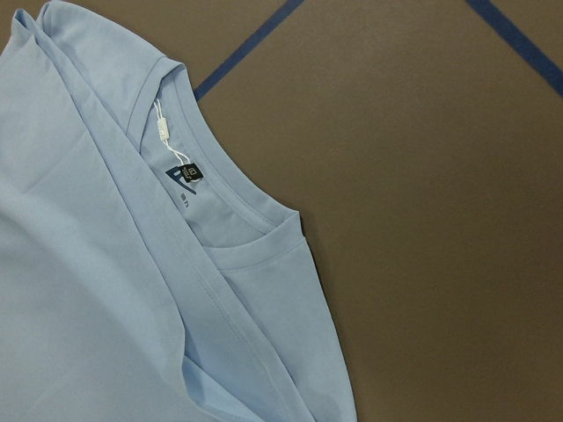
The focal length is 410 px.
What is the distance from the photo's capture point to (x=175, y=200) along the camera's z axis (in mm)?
326

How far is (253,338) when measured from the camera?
289mm

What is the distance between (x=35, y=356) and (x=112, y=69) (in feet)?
0.879

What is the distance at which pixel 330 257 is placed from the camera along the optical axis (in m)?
0.276

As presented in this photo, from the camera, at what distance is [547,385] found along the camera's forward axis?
0.736 ft

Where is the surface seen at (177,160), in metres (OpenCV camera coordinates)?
(-0.085, -0.040, 0.329)

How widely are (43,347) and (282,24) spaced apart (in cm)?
34.5

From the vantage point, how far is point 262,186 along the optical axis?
30.0 centimetres

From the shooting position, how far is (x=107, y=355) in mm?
337

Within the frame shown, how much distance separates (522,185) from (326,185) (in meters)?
0.118

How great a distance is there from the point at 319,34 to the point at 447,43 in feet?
0.288

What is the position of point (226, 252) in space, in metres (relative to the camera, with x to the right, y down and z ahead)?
(-0.042, 0.032, 0.306)

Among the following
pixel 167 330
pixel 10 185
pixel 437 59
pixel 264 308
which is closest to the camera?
pixel 437 59

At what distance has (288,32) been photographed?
11.91 inches

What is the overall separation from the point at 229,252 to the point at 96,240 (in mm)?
131

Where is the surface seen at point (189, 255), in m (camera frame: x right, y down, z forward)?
(-0.072, 0.036, 0.316)

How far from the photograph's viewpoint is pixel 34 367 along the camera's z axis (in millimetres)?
367

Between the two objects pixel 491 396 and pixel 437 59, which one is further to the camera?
pixel 437 59

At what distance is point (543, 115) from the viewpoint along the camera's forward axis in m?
0.236

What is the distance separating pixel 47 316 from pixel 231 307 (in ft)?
0.619

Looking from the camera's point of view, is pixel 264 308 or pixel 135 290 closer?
pixel 264 308

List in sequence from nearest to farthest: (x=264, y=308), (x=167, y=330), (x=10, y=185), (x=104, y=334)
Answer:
(x=264, y=308) → (x=167, y=330) → (x=104, y=334) → (x=10, y=185)

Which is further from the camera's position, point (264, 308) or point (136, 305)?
point (136, 305)
